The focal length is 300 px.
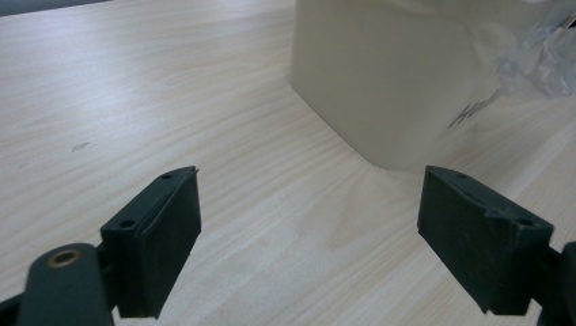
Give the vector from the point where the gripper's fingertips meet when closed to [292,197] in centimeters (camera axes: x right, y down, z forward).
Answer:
(-0.7, 1.5, 8.2)

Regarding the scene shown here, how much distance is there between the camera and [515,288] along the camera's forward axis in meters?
0.066

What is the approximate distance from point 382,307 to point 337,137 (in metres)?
0.125

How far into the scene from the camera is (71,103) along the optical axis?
0.222 metres

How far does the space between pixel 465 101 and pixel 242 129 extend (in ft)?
0.493

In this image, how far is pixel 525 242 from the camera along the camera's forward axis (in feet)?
0.205

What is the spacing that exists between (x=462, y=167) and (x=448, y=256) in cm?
17.8

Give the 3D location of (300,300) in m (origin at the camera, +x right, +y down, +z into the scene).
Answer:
(0.007, 0.073, 0.157)

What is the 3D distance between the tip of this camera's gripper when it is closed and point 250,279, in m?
0.079

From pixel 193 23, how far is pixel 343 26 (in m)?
0.200

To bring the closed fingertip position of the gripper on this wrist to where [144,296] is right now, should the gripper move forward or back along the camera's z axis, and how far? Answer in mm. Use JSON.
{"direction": "back", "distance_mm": 47}

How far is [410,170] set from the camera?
22.5 centimetres

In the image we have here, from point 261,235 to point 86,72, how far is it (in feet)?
0.678

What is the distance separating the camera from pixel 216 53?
286 millimetres

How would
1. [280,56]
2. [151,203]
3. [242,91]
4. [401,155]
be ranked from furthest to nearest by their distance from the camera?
[280,56] > [242,91] > [401,155] > [151,203]

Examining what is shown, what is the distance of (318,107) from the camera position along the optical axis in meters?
0.245

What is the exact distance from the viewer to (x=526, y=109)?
0.974 feet

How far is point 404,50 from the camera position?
0.159 metres

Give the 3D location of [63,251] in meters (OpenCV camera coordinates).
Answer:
(-0.049, 0.019, 0.063)

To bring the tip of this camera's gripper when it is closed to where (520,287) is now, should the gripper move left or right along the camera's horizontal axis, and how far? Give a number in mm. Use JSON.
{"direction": "right", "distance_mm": 43}

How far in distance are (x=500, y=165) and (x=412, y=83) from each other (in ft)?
0.451

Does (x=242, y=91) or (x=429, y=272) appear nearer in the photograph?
(x=429, y=272)

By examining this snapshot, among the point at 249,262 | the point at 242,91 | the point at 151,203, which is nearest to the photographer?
the point at 151,203

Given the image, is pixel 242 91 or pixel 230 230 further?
pixel 242 91

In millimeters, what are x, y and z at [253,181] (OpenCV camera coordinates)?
(-23, 12, 200)

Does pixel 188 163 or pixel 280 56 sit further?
pixel 280 56

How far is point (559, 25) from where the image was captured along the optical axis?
6.04 inches
